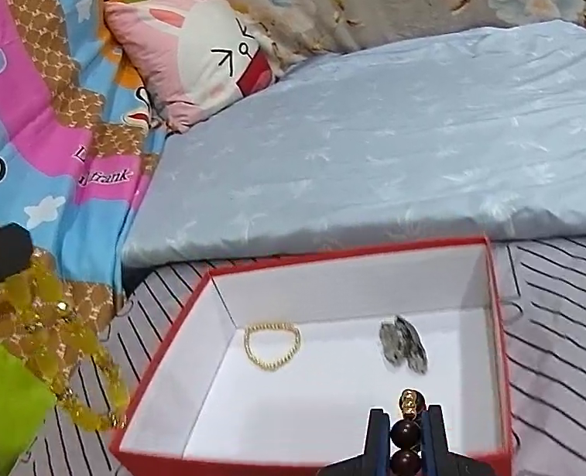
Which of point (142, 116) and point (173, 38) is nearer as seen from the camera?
point (142, 116)

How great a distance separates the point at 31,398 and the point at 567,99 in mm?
808

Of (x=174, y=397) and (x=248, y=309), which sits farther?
(x=248, y=309)

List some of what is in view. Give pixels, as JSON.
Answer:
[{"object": "dark brown bead bracelet", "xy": [405, 468]}, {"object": "thin gold bracelet", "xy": [271, 346]}]

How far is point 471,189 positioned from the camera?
0.44 meters

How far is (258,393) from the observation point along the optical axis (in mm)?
348

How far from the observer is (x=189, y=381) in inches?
13.77

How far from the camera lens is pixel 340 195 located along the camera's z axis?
0.52m

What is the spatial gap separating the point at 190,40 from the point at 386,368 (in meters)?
0.90

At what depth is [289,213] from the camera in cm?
51.4

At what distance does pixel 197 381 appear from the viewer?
35.9 cm

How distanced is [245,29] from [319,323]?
37.32 inches

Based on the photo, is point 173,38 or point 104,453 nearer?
point 104,453

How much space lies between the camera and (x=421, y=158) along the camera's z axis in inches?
21.32

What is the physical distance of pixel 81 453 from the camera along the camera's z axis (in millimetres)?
351

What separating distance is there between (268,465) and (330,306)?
7.39 inches

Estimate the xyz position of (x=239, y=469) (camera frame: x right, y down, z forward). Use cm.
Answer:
(-3.1, 11.4, 22.1)

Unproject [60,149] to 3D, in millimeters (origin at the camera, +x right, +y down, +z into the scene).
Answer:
(-381, -150, 706)
